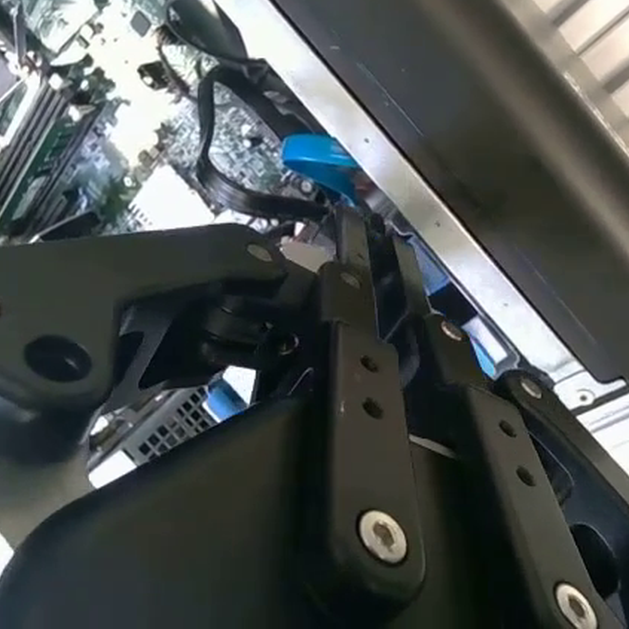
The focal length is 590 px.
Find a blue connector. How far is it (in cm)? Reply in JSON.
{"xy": [321, 168], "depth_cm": 17.0}
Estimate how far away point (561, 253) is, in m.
0.145
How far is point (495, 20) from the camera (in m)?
0.137
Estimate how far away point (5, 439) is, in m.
0.066
